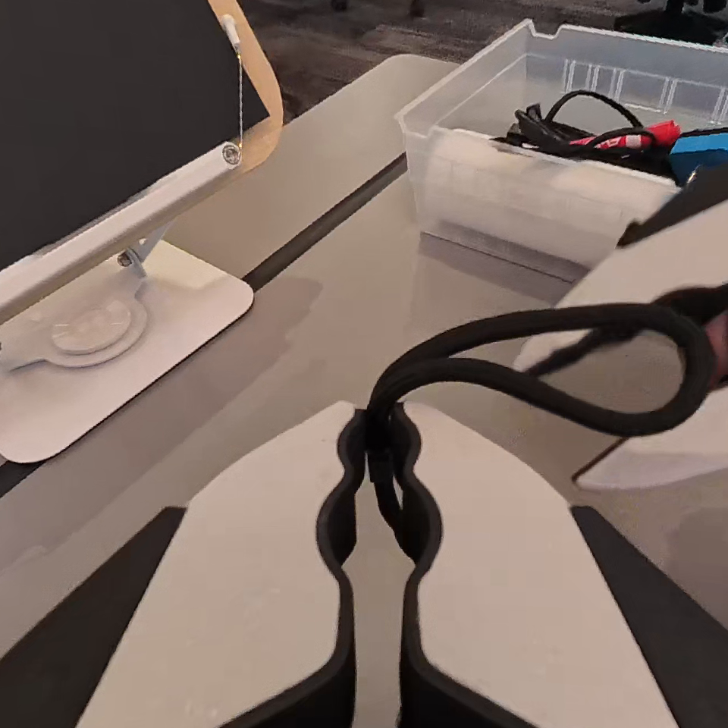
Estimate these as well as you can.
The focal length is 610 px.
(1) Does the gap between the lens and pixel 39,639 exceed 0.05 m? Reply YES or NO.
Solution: YES
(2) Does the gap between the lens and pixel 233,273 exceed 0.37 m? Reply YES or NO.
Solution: YES
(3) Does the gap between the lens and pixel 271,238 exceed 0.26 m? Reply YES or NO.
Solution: YES
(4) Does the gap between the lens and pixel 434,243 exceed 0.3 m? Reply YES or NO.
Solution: YES
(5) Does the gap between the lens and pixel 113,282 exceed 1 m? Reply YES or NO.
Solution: NO
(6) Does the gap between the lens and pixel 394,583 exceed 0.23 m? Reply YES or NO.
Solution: YES
